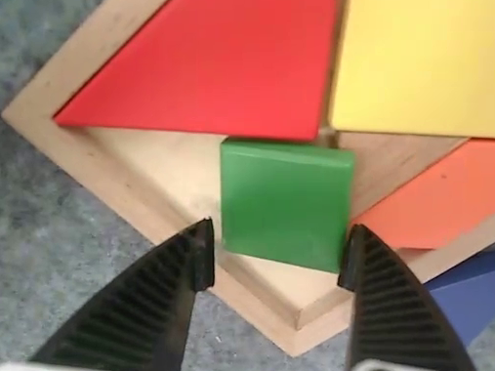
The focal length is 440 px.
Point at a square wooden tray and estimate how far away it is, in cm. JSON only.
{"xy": [127, 175], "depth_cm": 12.7}
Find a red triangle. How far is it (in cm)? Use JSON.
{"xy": [234, 39], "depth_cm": 10.3}
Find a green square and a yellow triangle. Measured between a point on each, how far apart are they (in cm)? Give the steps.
Green square: at (289, 204), depth: about 11.8 cm
Yellow triangle: at (429, 39), depth: about 10.3 cm
Gap in the image plane: about 5.0 cm
Depth gap = 11.8 - 10.3 = 1.5 cm
Straight-line distance = sqrt(gap in the image plane^2 + depth gap^2) = sqrt(5.0^2 + 1.5^2) = 5.2 cm
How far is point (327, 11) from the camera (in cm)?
10.0
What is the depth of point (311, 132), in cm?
11.2
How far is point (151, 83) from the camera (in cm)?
10.9
